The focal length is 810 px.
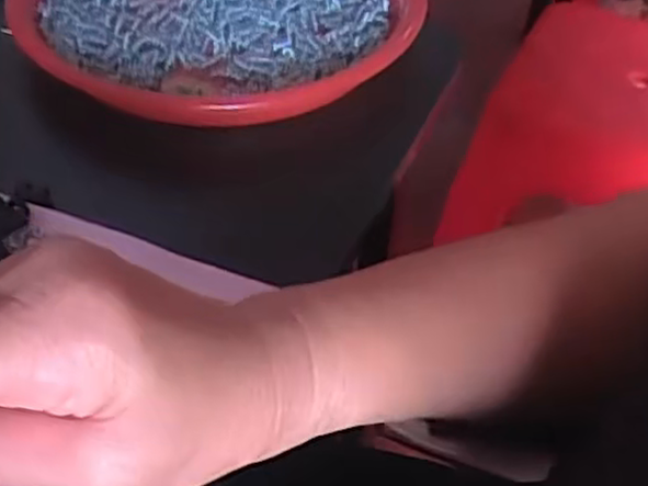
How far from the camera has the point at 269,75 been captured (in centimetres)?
45.0

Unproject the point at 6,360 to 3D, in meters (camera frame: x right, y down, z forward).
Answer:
(-0.075, 0.028, 0.186)

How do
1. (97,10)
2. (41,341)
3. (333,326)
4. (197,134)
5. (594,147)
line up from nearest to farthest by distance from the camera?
(41,341)
(333,326)
(197,134)
(97,10)
(594,147)

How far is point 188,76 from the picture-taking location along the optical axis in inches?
17.93

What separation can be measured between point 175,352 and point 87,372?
24mm

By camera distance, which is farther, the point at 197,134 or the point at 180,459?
the point at 197,134

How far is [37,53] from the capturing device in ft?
1.389

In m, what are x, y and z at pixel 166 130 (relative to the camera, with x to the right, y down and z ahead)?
(-0.084, -0.060, 0.428)

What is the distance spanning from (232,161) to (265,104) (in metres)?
0.048

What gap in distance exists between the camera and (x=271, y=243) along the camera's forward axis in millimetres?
494

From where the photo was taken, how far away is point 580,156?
0.950 metres

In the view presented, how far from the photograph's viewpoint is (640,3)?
1.359 metres

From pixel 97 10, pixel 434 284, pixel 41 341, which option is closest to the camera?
pixel 41 341

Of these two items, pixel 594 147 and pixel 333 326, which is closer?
pixel 333 326

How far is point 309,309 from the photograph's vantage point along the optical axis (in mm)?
265

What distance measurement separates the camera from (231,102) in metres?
0.401

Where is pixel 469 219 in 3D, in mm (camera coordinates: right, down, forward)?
(168, -26, 941)

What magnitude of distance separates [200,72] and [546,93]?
56.2 centimetres

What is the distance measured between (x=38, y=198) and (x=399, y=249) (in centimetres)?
24.3

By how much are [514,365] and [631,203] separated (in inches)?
4.24

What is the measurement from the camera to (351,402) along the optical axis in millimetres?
262

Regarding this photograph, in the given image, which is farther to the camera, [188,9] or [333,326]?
[188,9]
